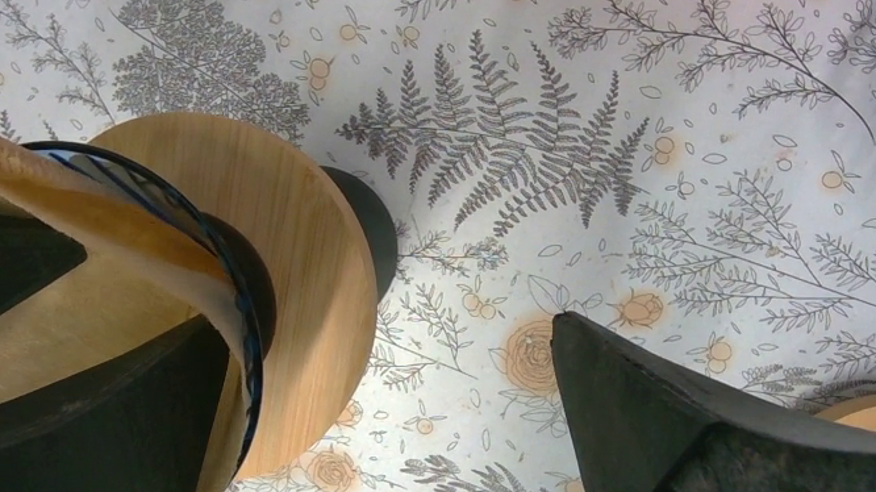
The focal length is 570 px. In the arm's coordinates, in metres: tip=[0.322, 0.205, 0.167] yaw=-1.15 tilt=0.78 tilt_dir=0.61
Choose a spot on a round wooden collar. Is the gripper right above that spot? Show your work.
Round wooden collar: at (245, 176)
Spot straight below the gripper: (447, 253)
Offset right in the picture ≈ -0.046 m
Offset up in the picture ≈ 0.038 m
Picture right, in the arm's axes = (cos(yaw), sin(yaw)) = (cos(-1.15), sin(-1.15)) = (0.408, -0.913)
Picture up, in the arm's axes = (-sin(yaw), cos(yaw)) = (0.913, 0.408)
Move = offset right × picture right + offset up × picture up = -0.046 × (0.408, -0.913) + 0.038 × (0.913, 0.408) = (0.016, 0.058) m
Goal = tip + move = (0.322, 0.205) + (0.016, 0.058) = (0.338, 0.263) m
Distance to move = √(0.016² + 0.058²) = 0.060 m
Lined up (within 0.02 m)? 0.060 ≥ 0.02, so no
